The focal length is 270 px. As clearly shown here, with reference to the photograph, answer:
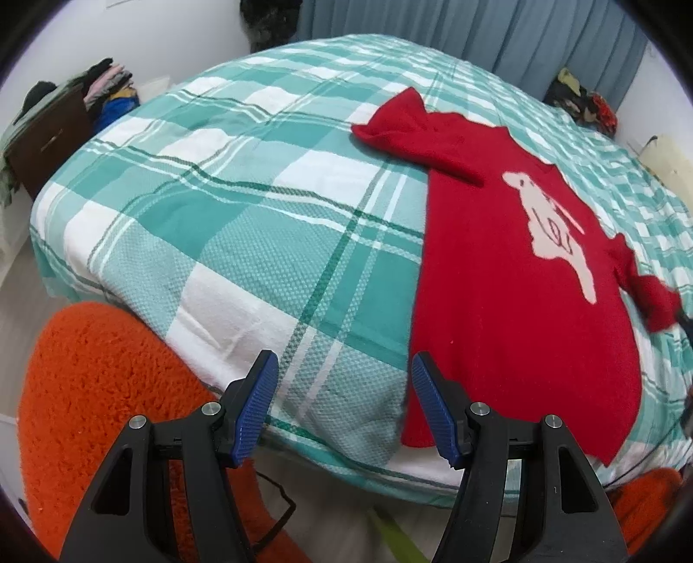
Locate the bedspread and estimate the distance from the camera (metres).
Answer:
(225, 216), 0.178 metres

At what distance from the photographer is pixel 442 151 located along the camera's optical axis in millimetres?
247

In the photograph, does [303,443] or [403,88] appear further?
[403,88]

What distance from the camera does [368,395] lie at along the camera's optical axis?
14.5 centimetres

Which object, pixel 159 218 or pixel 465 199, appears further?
pixel 465 199

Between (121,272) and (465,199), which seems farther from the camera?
(465,199)

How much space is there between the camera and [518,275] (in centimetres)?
18.3

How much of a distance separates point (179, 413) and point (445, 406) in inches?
5.23

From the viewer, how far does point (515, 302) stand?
0.556ft

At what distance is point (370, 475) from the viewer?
0.525ft

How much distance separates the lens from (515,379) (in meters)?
0.143

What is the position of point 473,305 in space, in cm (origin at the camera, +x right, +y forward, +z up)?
(8.7, 16.4, -1.2)

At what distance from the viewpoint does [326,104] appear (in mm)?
323

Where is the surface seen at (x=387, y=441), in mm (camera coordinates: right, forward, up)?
(28, 150, -100)

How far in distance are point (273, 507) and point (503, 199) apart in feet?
2.345

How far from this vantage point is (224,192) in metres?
0.201

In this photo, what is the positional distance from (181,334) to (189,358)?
0.61 inches

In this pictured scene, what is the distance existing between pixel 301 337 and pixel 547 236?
10.54 inches
